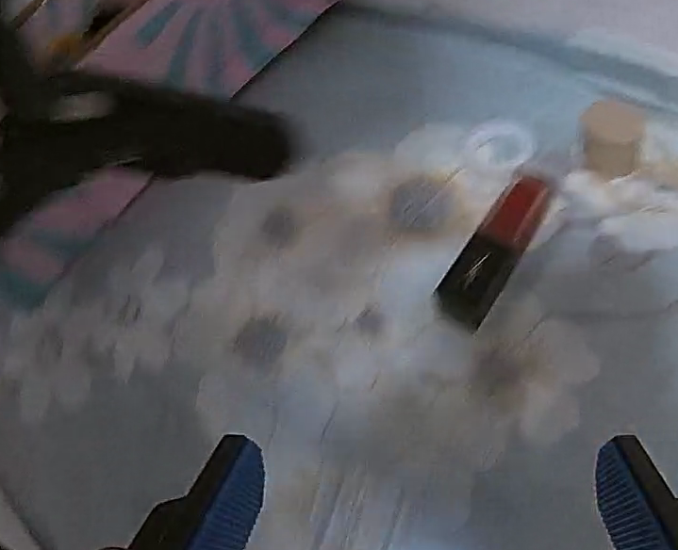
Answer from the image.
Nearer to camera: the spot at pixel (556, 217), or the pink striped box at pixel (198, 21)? spot at pixel (556, 217)
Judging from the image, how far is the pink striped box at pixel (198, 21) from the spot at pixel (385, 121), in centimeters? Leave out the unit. 13.8
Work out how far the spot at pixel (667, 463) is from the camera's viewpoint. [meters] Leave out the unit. 0.191
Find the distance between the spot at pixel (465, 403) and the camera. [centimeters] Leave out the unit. 23.0
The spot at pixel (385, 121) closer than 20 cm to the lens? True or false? False.
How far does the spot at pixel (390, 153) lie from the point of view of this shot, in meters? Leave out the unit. 0.315
